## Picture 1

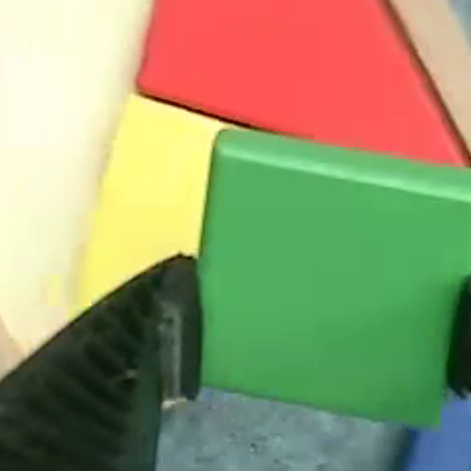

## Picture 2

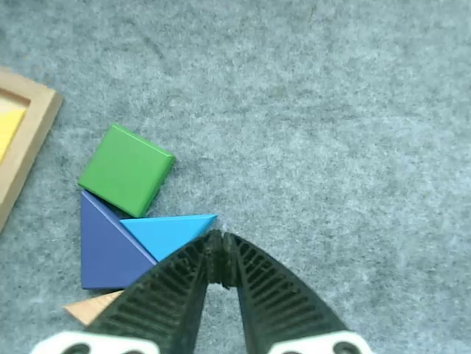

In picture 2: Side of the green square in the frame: left.
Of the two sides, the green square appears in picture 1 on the right.
